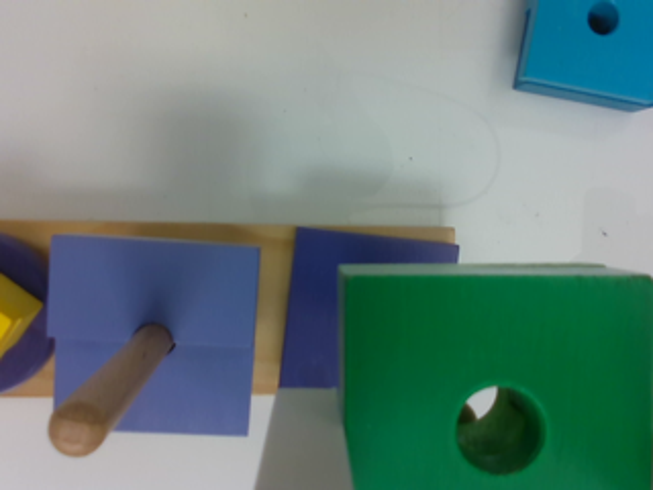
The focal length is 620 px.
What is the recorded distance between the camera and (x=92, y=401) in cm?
15.1

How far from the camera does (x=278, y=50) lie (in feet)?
1.056

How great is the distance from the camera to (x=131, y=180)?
319 millimetres

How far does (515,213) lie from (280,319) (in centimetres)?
13.7

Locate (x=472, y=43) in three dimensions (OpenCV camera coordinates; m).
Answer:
(0.076, -0.105, 0.329)

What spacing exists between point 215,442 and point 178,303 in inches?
4.73

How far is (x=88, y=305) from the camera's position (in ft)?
0.768

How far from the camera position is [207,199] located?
0.322 metres

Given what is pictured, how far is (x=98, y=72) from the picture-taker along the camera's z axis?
0.316 meters

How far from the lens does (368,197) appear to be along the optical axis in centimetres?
32.8

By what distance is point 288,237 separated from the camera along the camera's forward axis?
1.016 ft

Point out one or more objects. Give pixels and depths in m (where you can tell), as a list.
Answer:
- board (272, 307): 0.309 m
- wooden peg (107, 393): 0.159 m
- purple block (317, 307): 0.299 m
- green block (490, 358)

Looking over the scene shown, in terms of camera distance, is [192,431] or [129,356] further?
[192,431]

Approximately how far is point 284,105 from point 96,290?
5.56 inches

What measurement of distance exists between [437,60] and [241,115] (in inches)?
4.17

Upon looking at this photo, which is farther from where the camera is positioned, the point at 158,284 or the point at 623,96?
the point at 623,96

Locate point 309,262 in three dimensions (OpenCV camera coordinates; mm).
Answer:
(-9, 9, 298)

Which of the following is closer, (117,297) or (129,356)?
(129,356)
